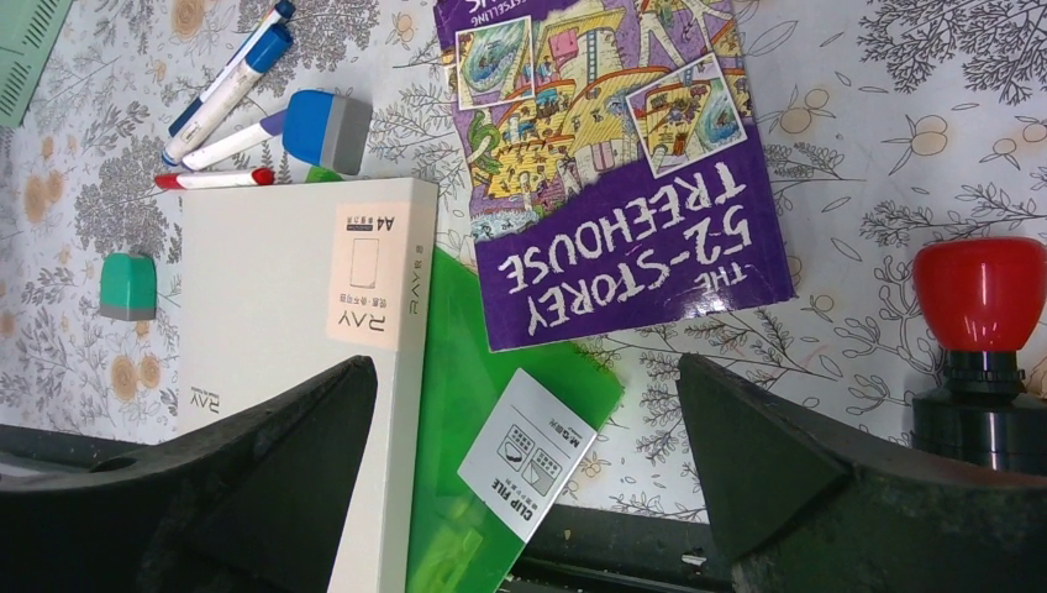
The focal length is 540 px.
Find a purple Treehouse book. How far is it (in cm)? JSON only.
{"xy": [626, 234], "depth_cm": 22.8}
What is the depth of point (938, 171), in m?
0.198
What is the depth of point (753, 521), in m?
0.100
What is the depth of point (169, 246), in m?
0.418
